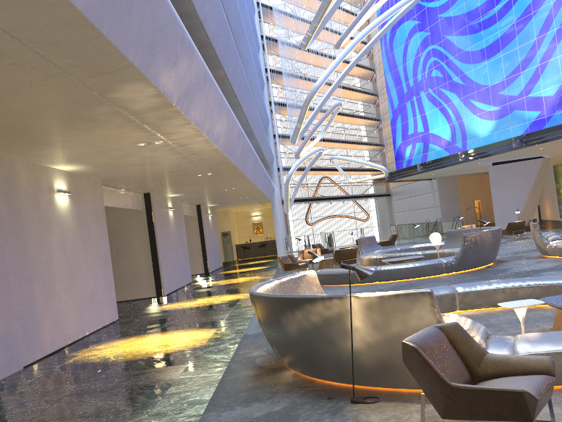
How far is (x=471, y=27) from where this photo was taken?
35.9m

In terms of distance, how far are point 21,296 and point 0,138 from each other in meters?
2.78

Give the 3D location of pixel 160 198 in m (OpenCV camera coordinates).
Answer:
(-4.17, -0.42, 22.55)

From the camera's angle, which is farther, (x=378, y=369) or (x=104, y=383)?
(x=104, y=383)

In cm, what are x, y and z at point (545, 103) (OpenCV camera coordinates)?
(1282, -520, 3072)

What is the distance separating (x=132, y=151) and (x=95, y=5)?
23.3 feet

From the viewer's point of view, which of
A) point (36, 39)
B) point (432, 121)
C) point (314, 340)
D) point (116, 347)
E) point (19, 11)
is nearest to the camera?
point (19, 11)

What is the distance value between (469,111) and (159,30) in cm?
3281

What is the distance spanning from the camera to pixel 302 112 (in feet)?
99.1

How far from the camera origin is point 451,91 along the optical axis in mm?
38584

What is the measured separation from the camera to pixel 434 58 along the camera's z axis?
4011 cm

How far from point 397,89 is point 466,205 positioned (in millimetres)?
12536

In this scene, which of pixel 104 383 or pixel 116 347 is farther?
pixel 116 347

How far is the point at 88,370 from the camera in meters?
9.42

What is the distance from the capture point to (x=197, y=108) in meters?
9.84

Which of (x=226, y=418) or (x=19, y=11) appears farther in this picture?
(x=226, y=418)

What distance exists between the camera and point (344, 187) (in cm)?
5808

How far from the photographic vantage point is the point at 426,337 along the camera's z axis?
15.5ft

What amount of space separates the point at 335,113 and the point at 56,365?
91.0ft

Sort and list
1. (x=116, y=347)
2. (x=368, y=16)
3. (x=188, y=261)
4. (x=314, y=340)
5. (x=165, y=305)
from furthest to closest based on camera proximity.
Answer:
(x=368, y=16) → (x=188, y=261) → (x=165, y=305) → (x=116, y=347) → (x=314, y=340)

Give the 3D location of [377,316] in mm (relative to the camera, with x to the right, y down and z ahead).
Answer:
(878, 964, 5796)

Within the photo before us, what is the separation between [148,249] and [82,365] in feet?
37.5

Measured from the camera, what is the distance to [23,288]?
1075 cm
